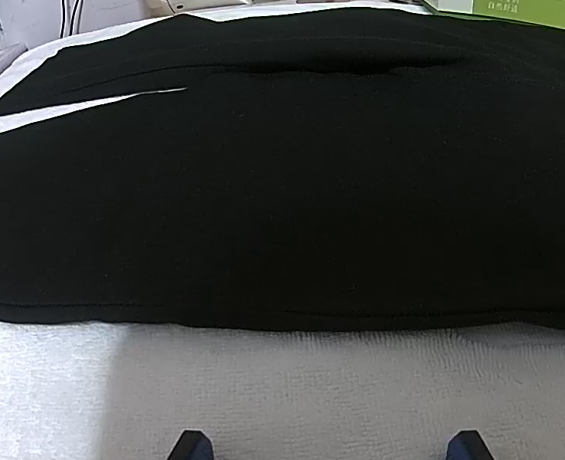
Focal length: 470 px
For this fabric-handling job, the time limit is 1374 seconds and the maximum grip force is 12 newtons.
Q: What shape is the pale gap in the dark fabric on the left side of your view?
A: It is a long, narrow wedge that tapers to a point toward the right.
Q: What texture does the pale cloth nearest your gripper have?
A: It has a soft, fuzzy texture with fine ridges, like a towel.
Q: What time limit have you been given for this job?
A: 1374 seconds
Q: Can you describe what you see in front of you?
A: A black garment or piece of fabric is spread out on a pale cloth and fills most of my view. Part of a green box is visible at the top right, and some cables are at the top left. Two dark gripper tips show at the bottom edge.
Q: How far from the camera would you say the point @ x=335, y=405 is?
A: about 123mm
